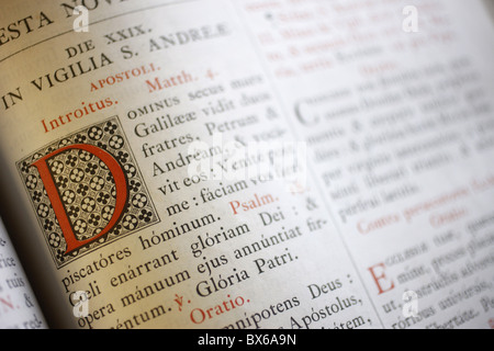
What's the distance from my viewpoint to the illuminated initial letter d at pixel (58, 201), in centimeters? 16.7
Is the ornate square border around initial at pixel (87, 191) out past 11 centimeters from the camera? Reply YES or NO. YES.
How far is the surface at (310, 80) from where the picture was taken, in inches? 7.6
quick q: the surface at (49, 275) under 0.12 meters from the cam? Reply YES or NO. NO.
